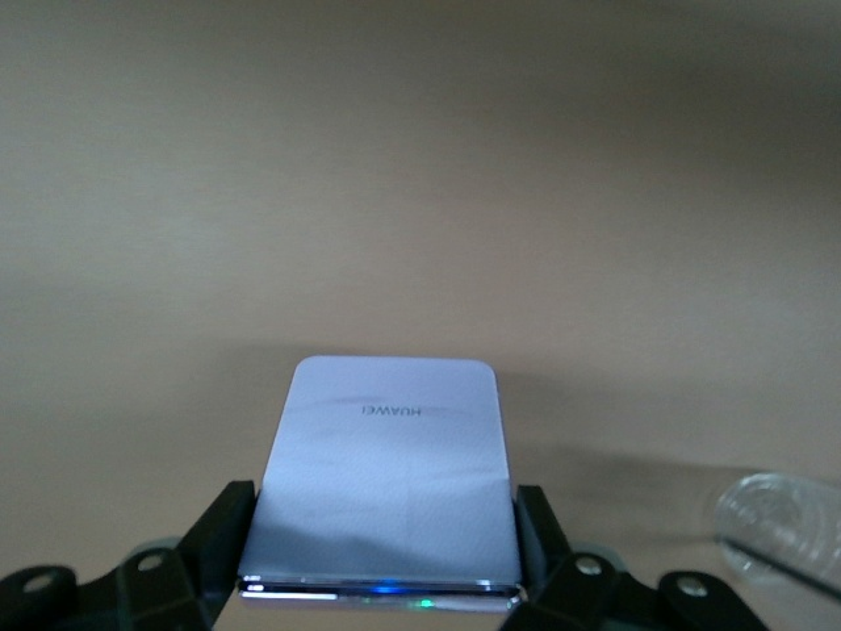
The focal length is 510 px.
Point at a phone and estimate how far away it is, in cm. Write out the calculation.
Location: (386, 506)
Opposite edges: (264, 477), (511, 486)
Size in pixels = √((511 - 264)² + (486 - 477)²) = 247 px
Actual size ≈ 7.2 cm
Depth = focal length · actual size / size in pixels = 510 · 7.2 / 247 = 14.9 cm
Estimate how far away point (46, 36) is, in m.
0.252
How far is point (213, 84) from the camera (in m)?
0.259
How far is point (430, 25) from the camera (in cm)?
26.6
